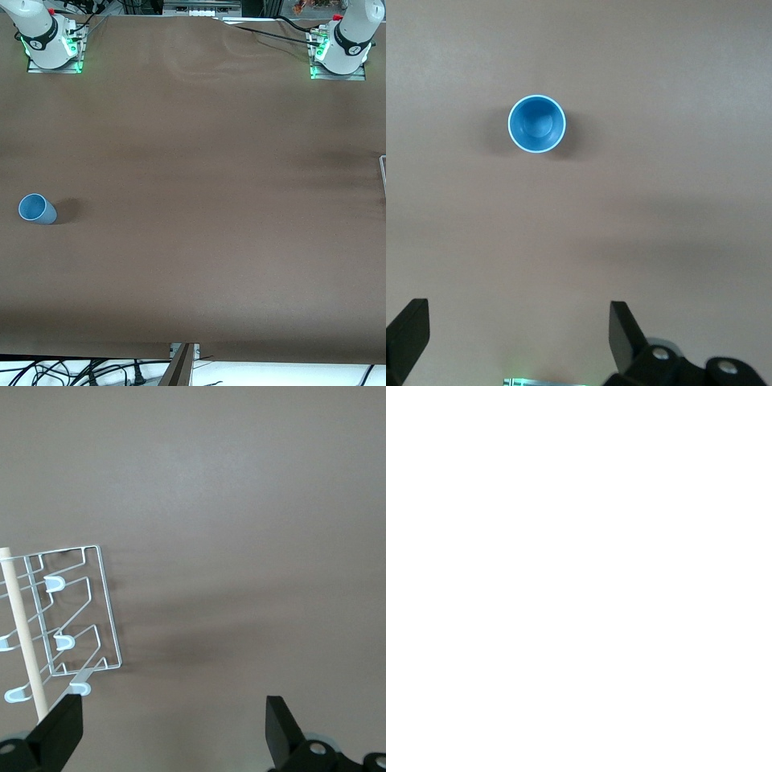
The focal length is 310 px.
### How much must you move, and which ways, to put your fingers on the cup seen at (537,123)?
0.5 centimetres right / 13.6 centimetres up / 38.1 centimetres forward.

